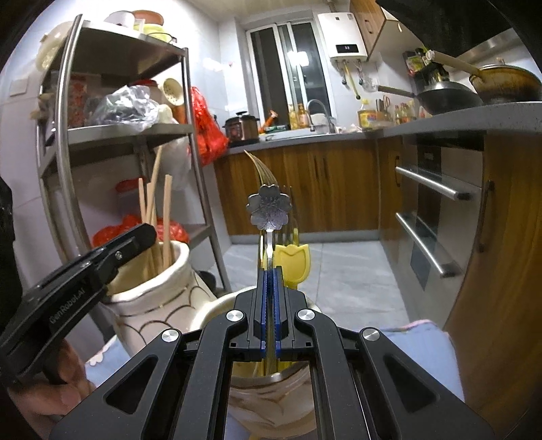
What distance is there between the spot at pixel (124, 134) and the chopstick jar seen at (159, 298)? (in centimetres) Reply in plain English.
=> I'd say 55.2 centimeters.
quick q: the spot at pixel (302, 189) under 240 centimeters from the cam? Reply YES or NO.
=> YES
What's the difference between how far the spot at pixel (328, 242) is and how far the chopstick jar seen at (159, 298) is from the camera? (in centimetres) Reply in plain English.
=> It's 143.2 centimeters farther away.
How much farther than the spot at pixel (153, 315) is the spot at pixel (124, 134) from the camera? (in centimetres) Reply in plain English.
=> Depth difference is 32.7 centimeters.
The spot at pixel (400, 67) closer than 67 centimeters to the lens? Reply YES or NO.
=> NO
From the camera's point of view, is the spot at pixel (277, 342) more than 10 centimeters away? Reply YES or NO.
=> NO
